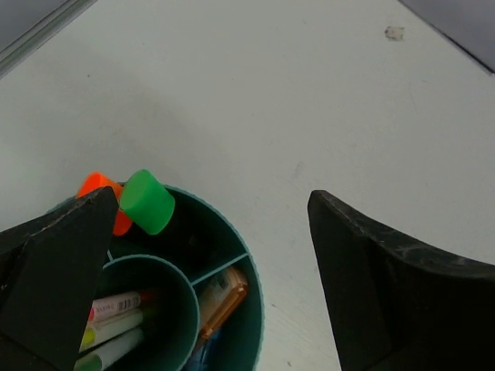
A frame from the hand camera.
Could a parallel gripper set to 1 centimeter close around the green cap at (146, 201)?
Answer: Nope.
distance from camera to the marker at (109, 357)?
Answer: 16.5 centimeters.
Measure how far the marker at (109, 357) and the green cap at (146, 201) are from each other.
Answer: 7.6 centimeters.
